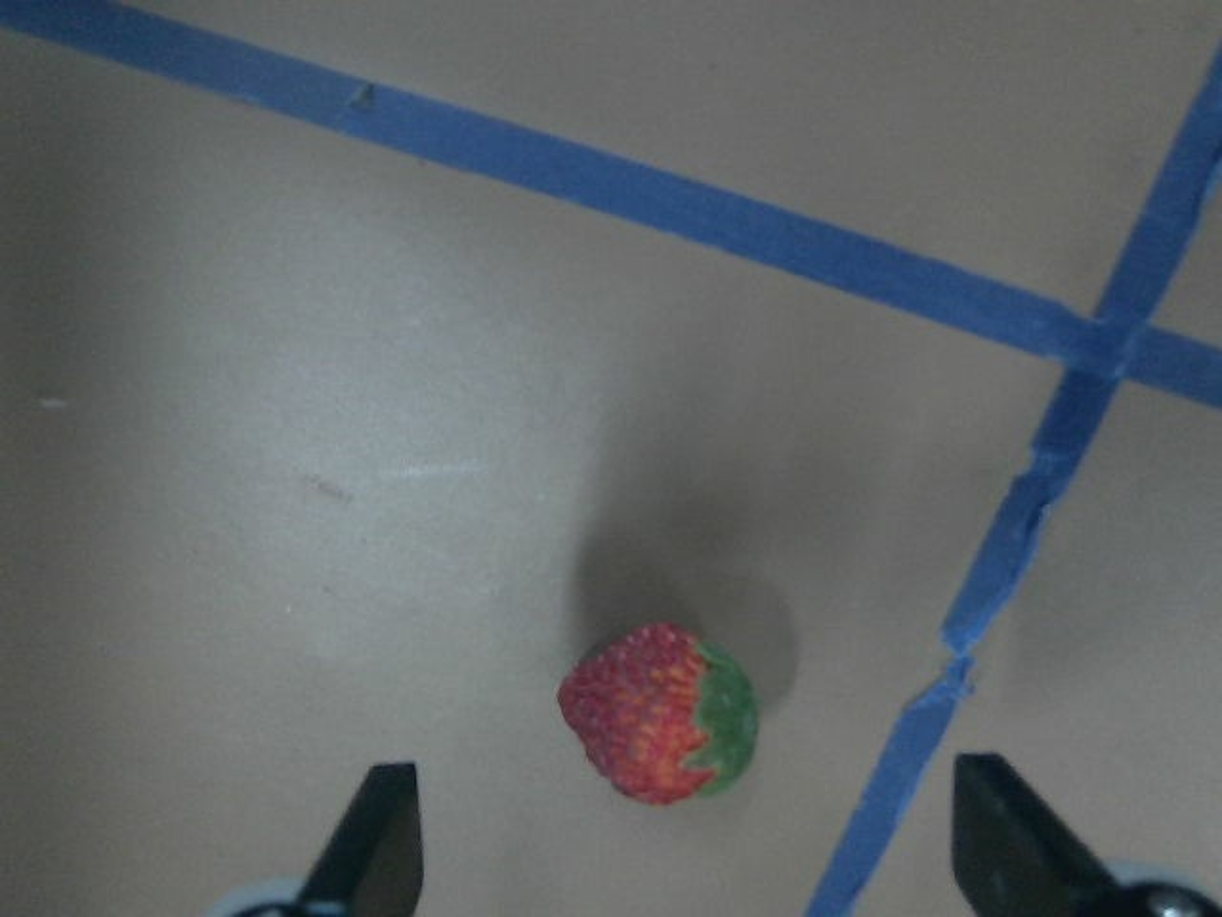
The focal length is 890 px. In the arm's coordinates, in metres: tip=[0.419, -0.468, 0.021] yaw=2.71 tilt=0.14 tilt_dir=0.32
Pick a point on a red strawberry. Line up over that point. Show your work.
Red strawberry: at (659, 707)
Spot straight below the gripper: (681, 780)
Error right in the image ≈ -0.003 m
Error up in the image ≈ 0.017 m
Image right, in the arm's axes = (cos(yaw), sin(yaw)) = (cos(2.71), sin(2.71)) = (-0.908, 0.418)
Image up, in the arm's axes = (-sin(yaw), cos(yaw)) = (-0.418, -0.908)
Move = error right · image right + error up · image up = -0.003 · (-0.908, 0.418) + 0.017 · (-0.418, -0.908) = (-0.004, -0.017) m
New position = tip + move = (0.419, -0.468) + (-0.004, -0.017) = (0.415, -0.485) m
Length of the move = √((-0.004)² + (-0.017)²) = 0.017 m
Lined up before the move (within 0.02 m)? 0.017 < 0.02, so yes
